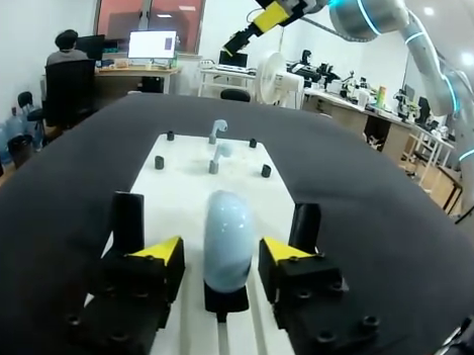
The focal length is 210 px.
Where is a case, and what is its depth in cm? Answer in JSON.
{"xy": [228, 239], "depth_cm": 8.6}
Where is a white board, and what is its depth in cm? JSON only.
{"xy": [192, 189], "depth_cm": 20.0}
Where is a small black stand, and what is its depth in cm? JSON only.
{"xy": [226, 299], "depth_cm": 8.2}
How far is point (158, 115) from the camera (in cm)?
41.6
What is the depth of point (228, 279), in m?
0.085
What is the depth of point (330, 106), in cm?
137.4
